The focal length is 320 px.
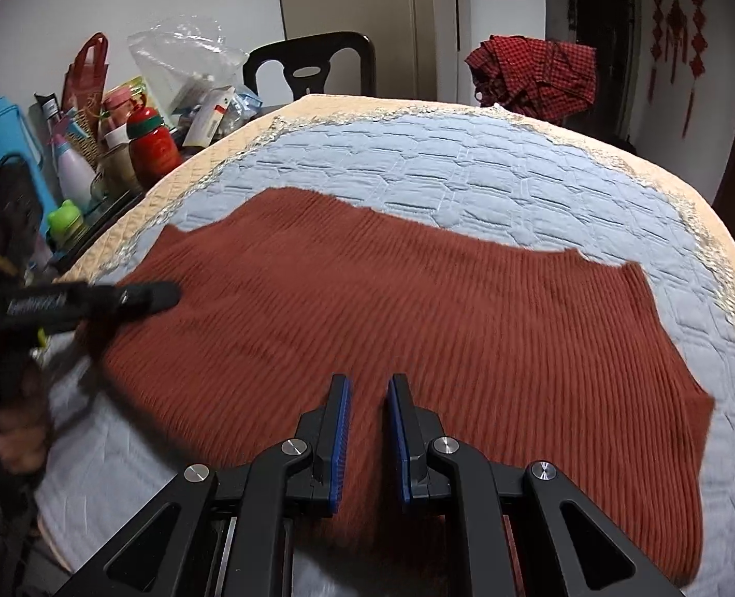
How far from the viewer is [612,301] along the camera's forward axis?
0.484ft

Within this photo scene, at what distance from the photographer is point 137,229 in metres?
0.30

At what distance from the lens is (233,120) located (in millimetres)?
505

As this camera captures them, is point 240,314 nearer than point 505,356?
No

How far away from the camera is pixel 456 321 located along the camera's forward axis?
0.15 meters

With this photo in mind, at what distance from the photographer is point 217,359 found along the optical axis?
5.40 inches

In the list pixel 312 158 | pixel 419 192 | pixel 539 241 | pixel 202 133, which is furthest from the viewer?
pixel 202 133

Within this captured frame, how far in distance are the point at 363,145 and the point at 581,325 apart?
1.056 ft

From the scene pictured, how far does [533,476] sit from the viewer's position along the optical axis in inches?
2.44

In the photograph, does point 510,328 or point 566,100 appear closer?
point 510,328

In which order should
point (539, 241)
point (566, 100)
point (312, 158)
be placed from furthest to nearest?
point (566, 100)
point (312, 158)
point (539, 241)

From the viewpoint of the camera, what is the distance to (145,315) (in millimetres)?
160

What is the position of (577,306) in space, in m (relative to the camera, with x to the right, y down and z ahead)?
(0.117, 0.004, 0.150)

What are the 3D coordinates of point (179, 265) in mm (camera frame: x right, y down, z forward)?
(-126, -23, 188)

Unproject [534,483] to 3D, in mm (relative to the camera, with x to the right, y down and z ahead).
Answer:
(40, 44, 59)

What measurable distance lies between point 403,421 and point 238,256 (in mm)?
154

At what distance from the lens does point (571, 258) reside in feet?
0.59

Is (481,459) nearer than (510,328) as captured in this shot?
Yes

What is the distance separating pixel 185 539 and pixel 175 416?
3.58 inches

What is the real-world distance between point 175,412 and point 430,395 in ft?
0.37

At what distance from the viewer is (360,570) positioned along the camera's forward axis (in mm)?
85

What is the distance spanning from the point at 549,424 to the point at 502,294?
0.255 feet
